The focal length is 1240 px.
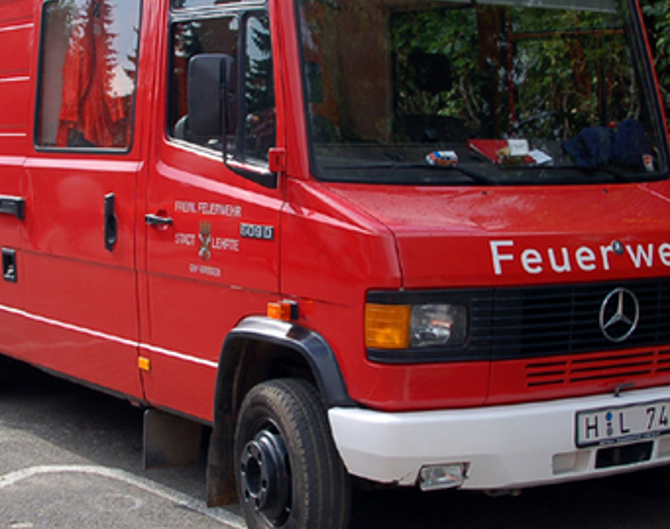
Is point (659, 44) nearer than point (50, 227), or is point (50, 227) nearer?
point (50, 227)

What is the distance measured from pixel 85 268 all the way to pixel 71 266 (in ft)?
0.56

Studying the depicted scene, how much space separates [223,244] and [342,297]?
2.87 feet

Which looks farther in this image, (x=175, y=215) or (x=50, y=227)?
(x=50, y=227)

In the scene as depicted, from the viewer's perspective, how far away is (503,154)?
17.7 ft

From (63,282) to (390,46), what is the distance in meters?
2.50

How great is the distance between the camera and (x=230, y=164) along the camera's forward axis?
5293mm

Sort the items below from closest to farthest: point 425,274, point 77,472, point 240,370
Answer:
1. point 425,274
2. point 240,370
3. point 77,472

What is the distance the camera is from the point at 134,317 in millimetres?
6120

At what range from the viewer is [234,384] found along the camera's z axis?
17.8ft

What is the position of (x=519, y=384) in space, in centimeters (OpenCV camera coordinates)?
(71, 46, 481)

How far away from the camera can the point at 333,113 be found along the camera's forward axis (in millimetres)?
5072

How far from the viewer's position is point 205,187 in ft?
18.0

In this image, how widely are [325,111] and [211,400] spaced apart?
1.43 m

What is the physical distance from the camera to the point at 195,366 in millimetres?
5689

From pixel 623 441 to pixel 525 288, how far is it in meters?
0.76

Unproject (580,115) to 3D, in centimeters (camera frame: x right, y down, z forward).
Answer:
(113, -69, 570)

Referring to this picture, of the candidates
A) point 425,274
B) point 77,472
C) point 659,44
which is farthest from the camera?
point 659,44

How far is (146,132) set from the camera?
5917 mm

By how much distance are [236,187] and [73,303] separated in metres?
1.78

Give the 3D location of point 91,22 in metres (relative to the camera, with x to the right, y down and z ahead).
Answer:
(-1.30, -1.29, 6.53)

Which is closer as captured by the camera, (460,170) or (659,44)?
(460,170)

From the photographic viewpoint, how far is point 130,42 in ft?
20.2
